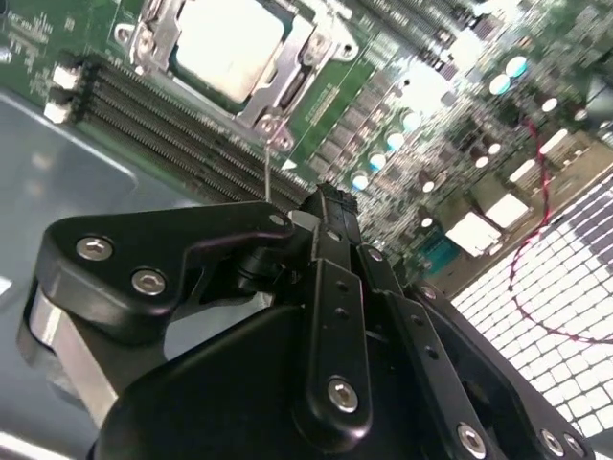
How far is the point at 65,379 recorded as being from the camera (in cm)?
7.6

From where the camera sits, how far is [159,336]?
71 mm

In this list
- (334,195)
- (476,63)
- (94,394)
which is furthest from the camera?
(476,63)

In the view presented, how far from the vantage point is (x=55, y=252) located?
65 mm

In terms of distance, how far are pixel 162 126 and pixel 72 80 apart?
0.149ft

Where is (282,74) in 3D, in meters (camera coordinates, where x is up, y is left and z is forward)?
(0.073, 0.011, 0.181)

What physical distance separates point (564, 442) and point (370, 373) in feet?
0.141

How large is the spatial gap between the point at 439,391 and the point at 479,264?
14.1 centimetres

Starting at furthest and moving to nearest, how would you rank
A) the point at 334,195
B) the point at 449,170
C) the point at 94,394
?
the point at 449,170
the point at 334,195
the point at 94,394

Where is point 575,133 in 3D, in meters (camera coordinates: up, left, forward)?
(0.044, -0.125, 0.173)

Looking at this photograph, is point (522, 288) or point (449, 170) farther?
point (449, 170)

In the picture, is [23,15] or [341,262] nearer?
[341,262]

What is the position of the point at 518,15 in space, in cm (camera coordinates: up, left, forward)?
(9.2, -9.3, 16.3)

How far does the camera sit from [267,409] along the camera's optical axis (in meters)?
0.062

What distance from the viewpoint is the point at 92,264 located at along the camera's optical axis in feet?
0.219

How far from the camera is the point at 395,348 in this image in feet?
0.283

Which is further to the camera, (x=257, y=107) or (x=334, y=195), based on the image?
(x=257, y=107)

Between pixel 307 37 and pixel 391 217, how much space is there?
106 millimetres

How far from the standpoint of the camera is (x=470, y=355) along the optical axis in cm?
9.7

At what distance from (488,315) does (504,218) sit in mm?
48

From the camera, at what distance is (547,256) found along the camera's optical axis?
165 millimetres

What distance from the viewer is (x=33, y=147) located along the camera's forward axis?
0.623 ft
